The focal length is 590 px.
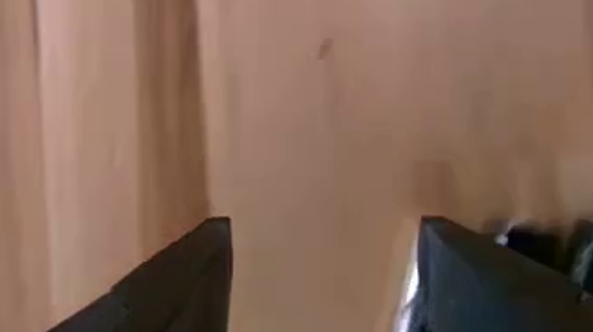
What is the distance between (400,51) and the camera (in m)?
0.132

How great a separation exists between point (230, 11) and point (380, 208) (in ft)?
0.191

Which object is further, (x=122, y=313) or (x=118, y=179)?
(x=118, y=179)

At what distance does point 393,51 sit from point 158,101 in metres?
0.057

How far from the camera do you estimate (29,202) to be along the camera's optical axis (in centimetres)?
14.8

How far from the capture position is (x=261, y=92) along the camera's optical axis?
5.41 inches

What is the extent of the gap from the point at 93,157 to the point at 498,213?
0.097 metres

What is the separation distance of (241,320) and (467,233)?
62mm

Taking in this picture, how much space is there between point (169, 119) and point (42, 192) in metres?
0.039

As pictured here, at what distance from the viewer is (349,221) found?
13.4cm

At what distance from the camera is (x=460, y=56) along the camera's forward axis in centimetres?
13.0

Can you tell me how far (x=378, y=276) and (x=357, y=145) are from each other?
30 mm

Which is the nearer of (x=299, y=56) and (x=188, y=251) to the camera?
(x=188, y=251)

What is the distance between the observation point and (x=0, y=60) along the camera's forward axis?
0.491 ft

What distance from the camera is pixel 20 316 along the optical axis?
148mm

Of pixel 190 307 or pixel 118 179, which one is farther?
pixel 118 179

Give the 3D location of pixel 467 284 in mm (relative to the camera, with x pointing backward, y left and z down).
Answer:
(-87, -25, 17)

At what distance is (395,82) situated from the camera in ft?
0.433

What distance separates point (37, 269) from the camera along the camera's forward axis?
148 millimetres

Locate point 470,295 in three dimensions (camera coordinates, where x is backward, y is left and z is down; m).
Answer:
(-0.086, -0.025, 0.019)

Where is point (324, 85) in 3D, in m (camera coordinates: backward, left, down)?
(-0.135, -0.006, -0.019)
